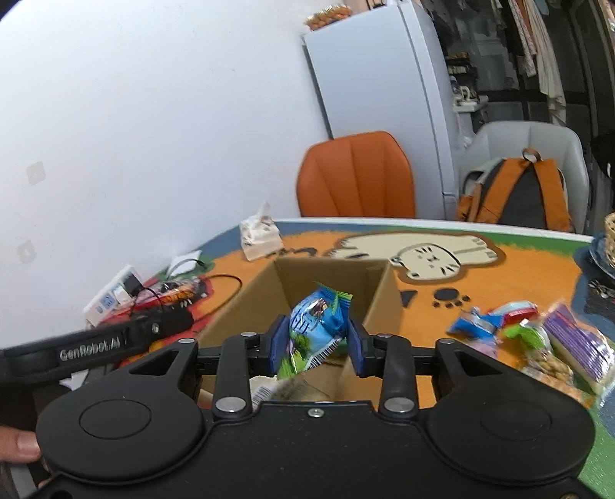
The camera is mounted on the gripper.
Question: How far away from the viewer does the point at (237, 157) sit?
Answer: 94.0 centimeters.

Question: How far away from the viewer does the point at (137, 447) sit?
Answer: 3.6 centimeters.

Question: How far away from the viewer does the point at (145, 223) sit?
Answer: 71.9 centimeters.

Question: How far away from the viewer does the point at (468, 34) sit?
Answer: 211.5 centimeters.

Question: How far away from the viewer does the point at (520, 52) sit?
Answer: 141.7 centimeters.

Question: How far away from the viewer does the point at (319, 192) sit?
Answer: 116.8 centimeters.

